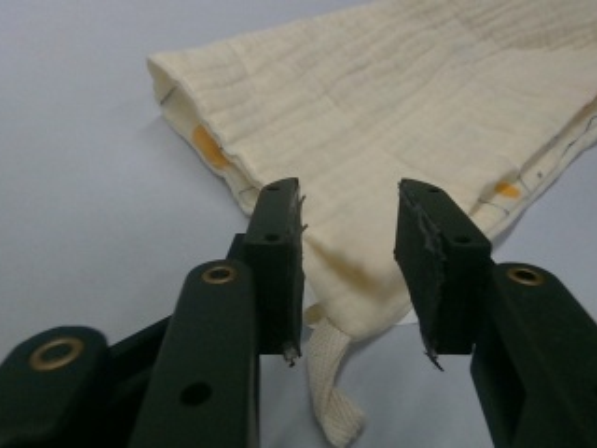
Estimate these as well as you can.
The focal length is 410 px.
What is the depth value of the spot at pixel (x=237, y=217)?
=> 15.8 cm.
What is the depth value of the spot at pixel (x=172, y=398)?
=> 5.1 cm.
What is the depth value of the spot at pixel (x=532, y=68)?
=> 24.6 cm.
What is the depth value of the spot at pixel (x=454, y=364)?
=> 12.6 cm.
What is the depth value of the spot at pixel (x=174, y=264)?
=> 14.3 cm.
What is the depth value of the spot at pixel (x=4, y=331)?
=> 12.4 cm.
